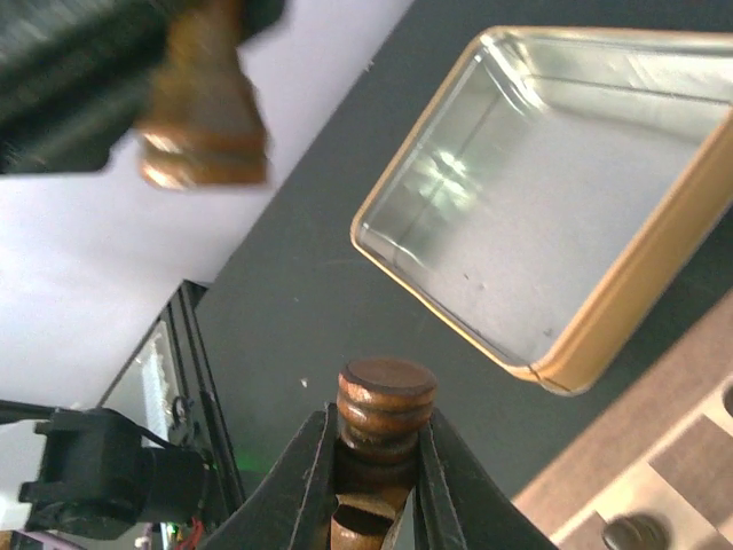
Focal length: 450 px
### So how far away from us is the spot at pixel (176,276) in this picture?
About 65.3 centimetres.

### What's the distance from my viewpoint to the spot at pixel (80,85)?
About 7.0 centimetres.

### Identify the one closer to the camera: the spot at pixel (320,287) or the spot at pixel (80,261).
The spot at pixel (320,287).

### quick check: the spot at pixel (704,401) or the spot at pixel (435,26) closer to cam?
The spot at pixel (704,401).

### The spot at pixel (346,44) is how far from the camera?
About 57.4 centimetres.

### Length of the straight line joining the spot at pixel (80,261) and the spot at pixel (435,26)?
About 51.9 centimetres.

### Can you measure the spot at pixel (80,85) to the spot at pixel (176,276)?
About 62.6 centimetres.

